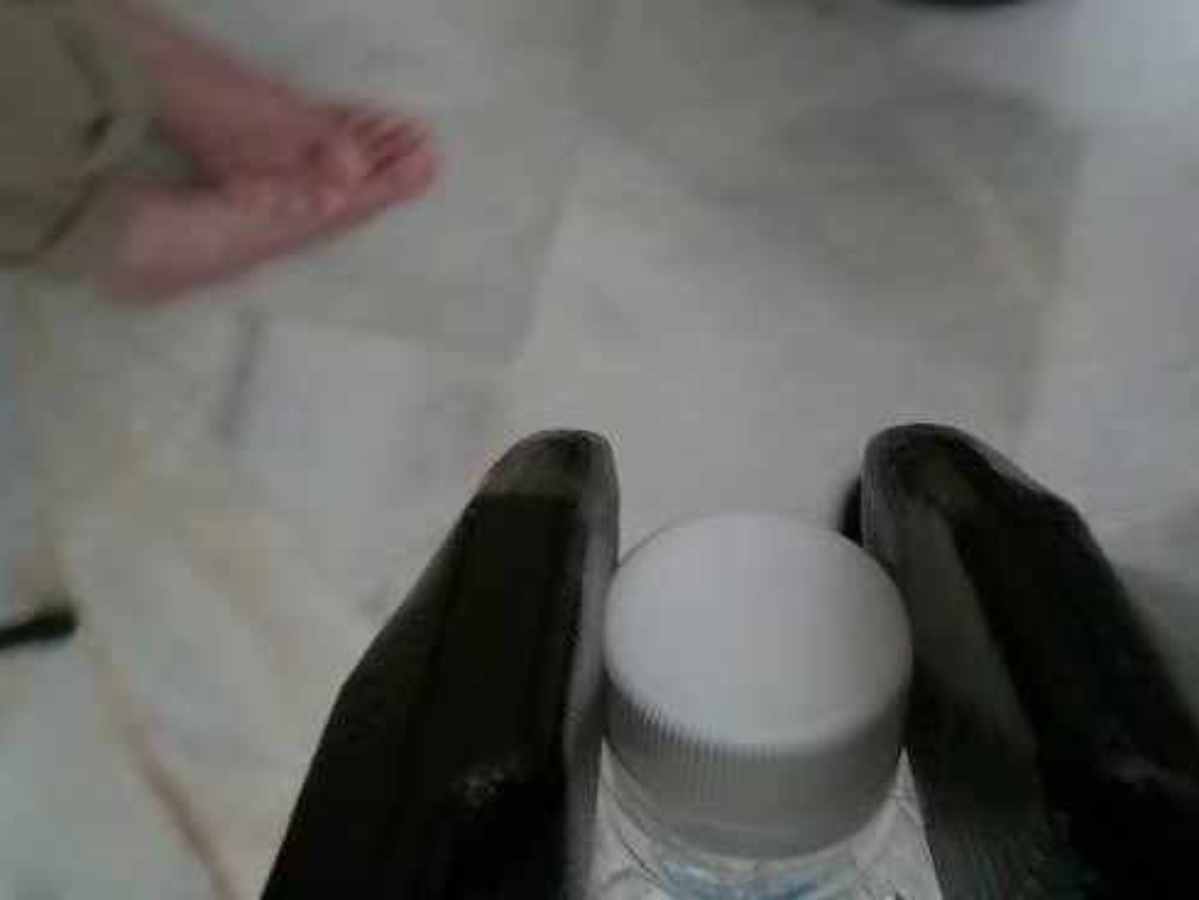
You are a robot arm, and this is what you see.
Tell me how wide the white ribbed screw cap is.
Answer:
About 24 mm across.
Compute the depth of the white ribbed screw cap in camera coordinates.
Answer:
The depth is 79 mm.
